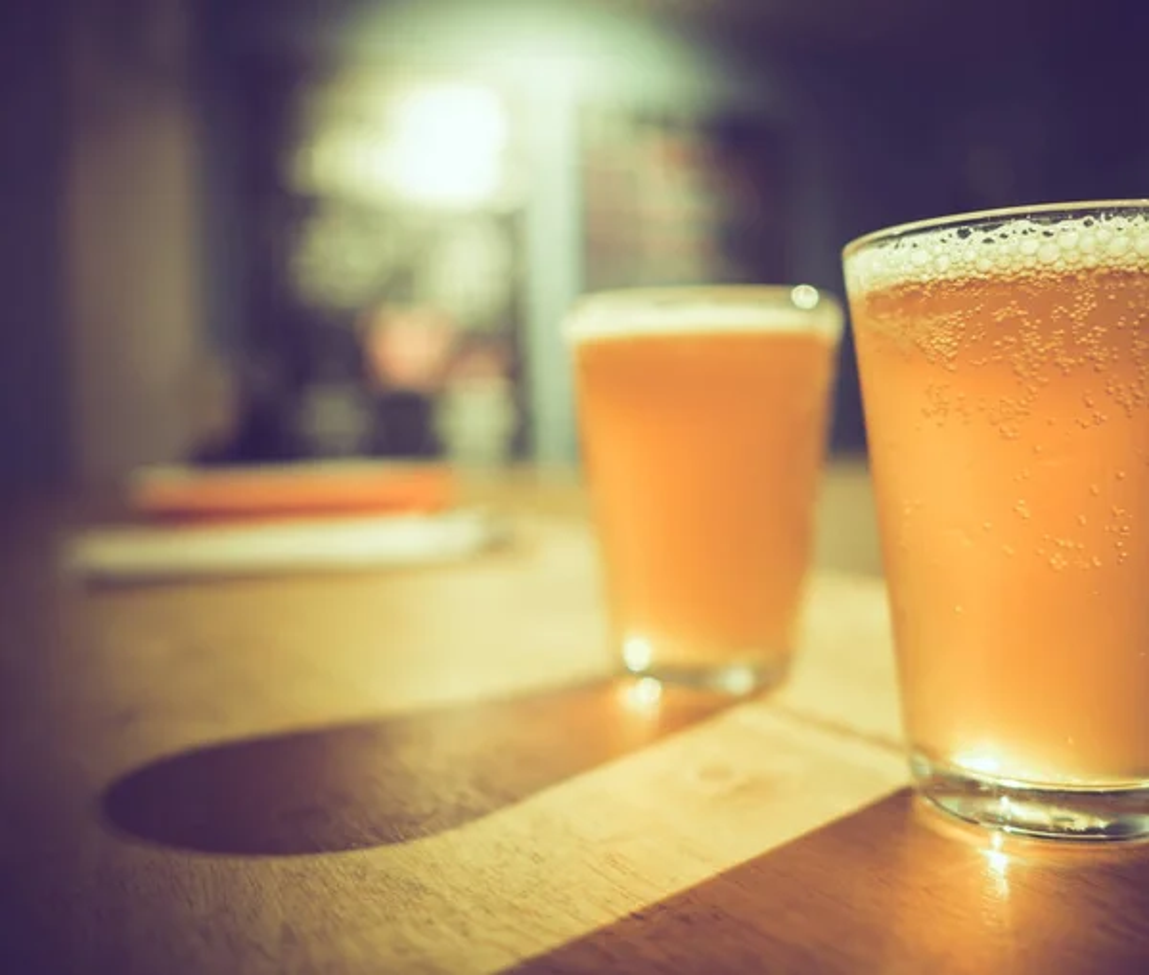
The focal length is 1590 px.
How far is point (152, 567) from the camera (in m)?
0.69
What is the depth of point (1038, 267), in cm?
35.5
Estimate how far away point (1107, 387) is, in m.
0.35
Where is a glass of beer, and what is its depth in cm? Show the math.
Position in the image: (705, 470)
Edge pixels: (705, 290), (709, 688)
Size in the image = √((709 − 705)² + (688 − 290)²) = 398 px
Actual size ≈ 12.3 cm
Distance from the camera = focal length × actual size ÷ size in the image = 1590 × 12.3 ÷ 398 = 49.1 cm
